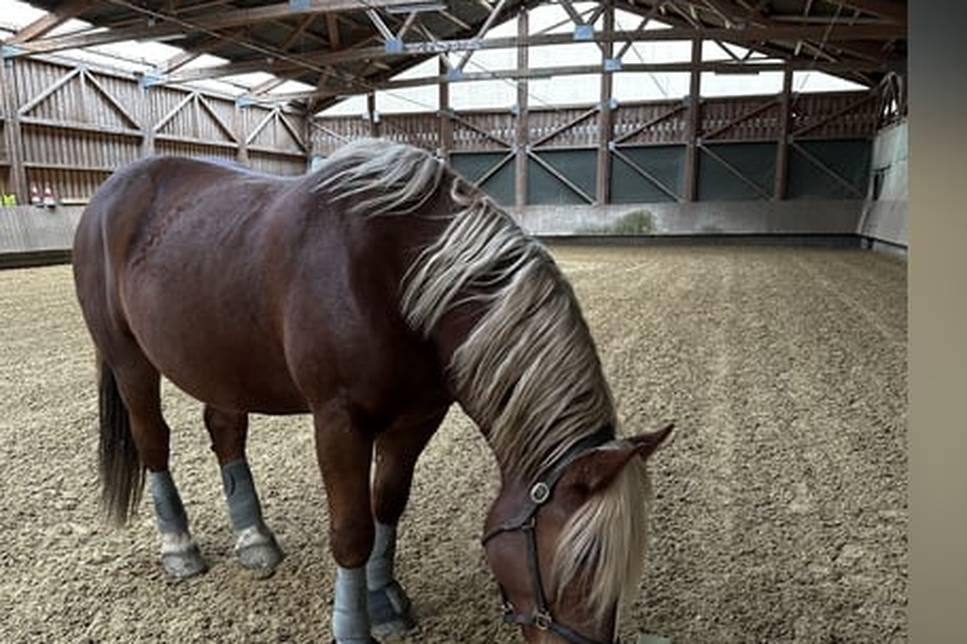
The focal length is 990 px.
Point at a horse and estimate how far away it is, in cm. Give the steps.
Pixel: (370, 382)
Opposite edges: (98, 191), (637, 585)
Span in pixels = sqrt((637 - 98)^2 + (585 - 191)^2) = 668 px
Physical span: about 195.8 cm
Depth = focal length * physical span / span in pixels = 990 * 195.8 / 668 = 290.2 cm
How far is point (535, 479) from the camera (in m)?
2.623
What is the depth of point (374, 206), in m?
2.914
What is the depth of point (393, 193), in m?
2.924
